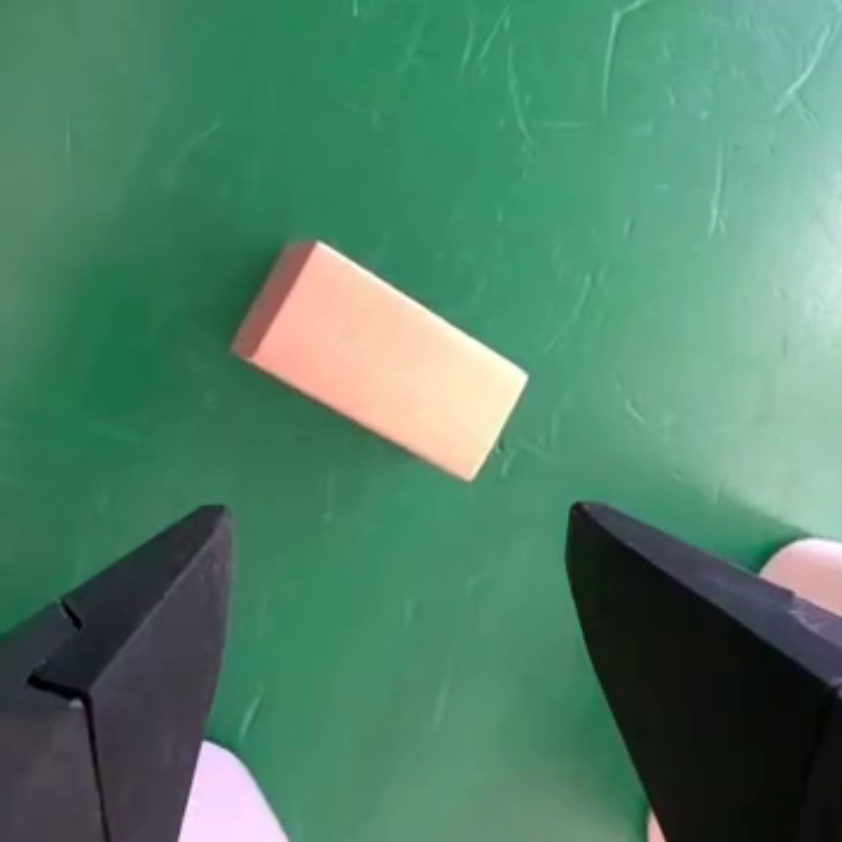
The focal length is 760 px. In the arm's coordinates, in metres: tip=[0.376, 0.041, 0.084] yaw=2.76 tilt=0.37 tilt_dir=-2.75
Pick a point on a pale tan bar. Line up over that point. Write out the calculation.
Pale tan bar: pixel (382, 391)
Where the gripper would land: (295, 455)
Offset right in the picture ≈ 0.013 m
Offset up in the picture ≈ 0.018 m
Picture right, in the arm's axes = (cos(yaw), sin(yaw)) = (cos(2.76), sin(2.76)) = (-0.928, 0.372)
Picture up, in the arm's axes = (-sin(yaw), cos(yaw)) = (-0.372, -0.928)
Move = offset right × picture right + offset up × picture up = 0.013 × (-0.928, 0.372) + 0.018 × (-0.372, -0.928) = (-0.019, -0.012) m
Goal = tip + move = (0.376, 0.041) + (-0.019, -0.012) = (0.357, 0.029) m
Length of the move = √((-0.019)² + (-0.012)²) = 0.022 m
Already lined up (within 0.02 m)? 0.022 ≥ 0.02, so no
